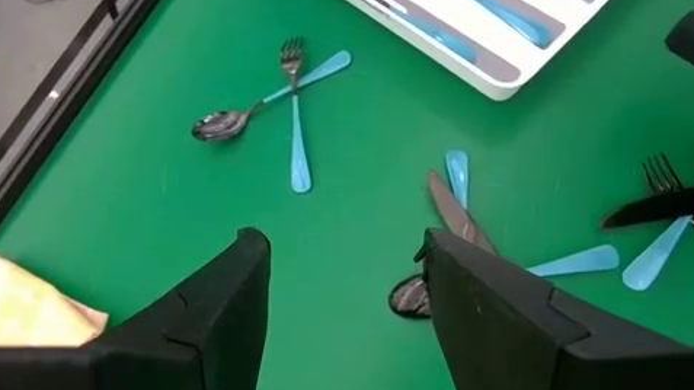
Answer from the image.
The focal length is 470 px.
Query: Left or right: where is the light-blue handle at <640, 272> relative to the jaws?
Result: right
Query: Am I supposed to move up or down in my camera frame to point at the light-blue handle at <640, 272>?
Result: down
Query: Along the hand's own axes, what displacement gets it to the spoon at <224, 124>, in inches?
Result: 3 in left, 2 in down, 14 in forward
